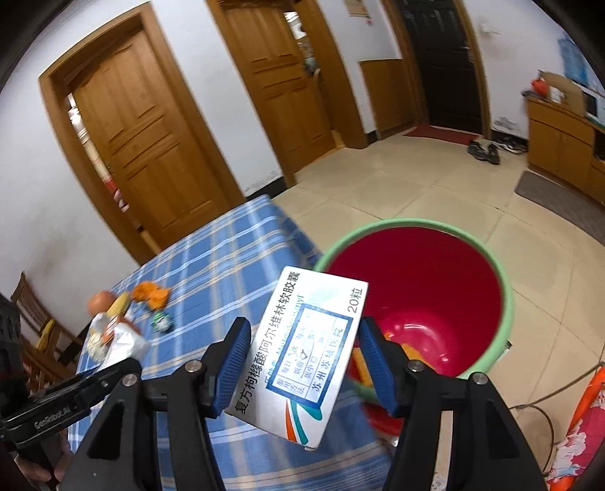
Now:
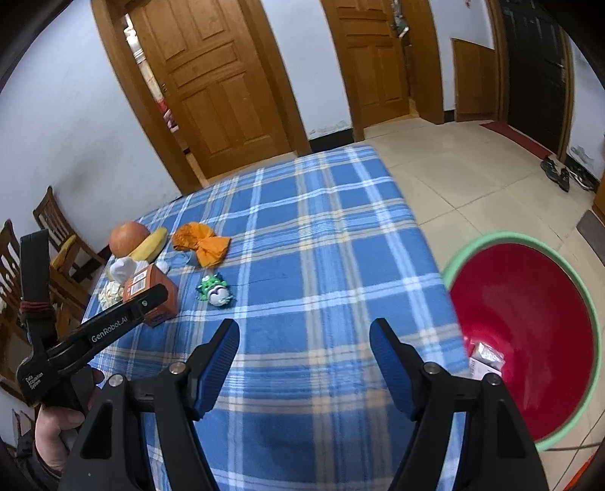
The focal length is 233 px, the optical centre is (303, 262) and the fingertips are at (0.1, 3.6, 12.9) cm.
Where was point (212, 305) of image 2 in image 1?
[161, 331]
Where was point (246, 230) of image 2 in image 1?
[180, 280]
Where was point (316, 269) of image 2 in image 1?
[220, 292]
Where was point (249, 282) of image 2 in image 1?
[182, 312]
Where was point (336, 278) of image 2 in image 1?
[231, 294]
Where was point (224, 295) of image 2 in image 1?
[166, 321]
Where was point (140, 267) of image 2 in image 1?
[114, 319]
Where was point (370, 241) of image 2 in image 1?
[253, 265]
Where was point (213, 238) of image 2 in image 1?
[159, 290]
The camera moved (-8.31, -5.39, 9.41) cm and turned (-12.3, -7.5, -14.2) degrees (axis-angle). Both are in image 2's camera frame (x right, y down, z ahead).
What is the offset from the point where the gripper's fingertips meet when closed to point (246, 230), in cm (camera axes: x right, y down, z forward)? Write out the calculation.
Same point in image 1: (180, 280)
Lens distortion: too large to triangulate
Depth by eye ≈ 27.8 cm
Right of the camera ≈ -7.0 cm
Down from the camera ≈ -4.0 cm
Offset = (right, down, depth) - fingertips = (-7.0, -4.0, 27.8) - (0.1, 3.6, 12.9) = (-7.1, -7.6, 14.9) cm
Between the fingers? no
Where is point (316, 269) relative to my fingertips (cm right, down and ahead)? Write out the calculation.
Same point in image 1: (220, 292)
Lens distortion: too large to triangulate
Depth by eye ≈ 21.4 cm
Right of the camera = (x - centre x) · depth / focal length = (316 - 303) · 21.4 / 233 = 1.2 cm
Down from the camera = (y - centre y) · depth / focal length = (269 - 262) · 21.4 / 233 = 0.6 cm
Offset = (right, down, depth) - fingertips = (1.2, 0.6, 21.4) - (0.1, 3.6, 12.9) = (1.1, -3.0, 8.5) cm
Between the fingers? no
